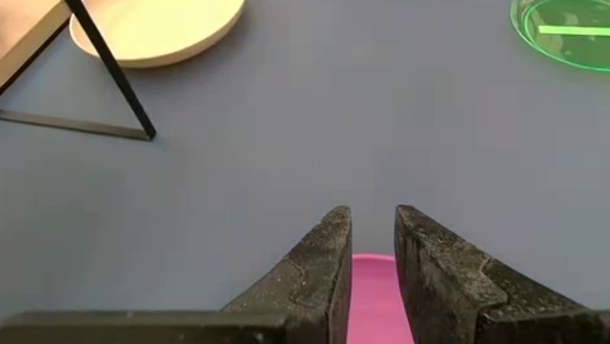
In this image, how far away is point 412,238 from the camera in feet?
0.28

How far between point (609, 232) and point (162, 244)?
333 millimetres

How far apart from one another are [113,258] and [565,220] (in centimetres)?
34.2

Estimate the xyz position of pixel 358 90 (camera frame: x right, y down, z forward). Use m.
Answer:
(0.052, -0.078, 0.399)

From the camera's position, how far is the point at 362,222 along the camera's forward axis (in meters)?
0.32

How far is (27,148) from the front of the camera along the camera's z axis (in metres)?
0.41

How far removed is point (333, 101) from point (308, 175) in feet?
0.28

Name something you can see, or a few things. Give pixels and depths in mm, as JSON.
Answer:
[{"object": "cream plate", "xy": [158, 9], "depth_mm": 508}]

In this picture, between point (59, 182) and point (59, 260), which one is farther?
point (59, 182)

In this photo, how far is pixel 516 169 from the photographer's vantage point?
327mm

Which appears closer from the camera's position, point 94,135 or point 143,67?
point 94,135

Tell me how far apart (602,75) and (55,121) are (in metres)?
0.53

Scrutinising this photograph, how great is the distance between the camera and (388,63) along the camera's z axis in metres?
0.41

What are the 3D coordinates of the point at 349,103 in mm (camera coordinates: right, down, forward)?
(42, -65, 391)

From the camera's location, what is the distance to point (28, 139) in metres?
0.42

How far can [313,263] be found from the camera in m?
0.07

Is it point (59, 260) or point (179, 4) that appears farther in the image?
point (179, 4)

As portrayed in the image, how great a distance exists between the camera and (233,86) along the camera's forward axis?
424 millimetres
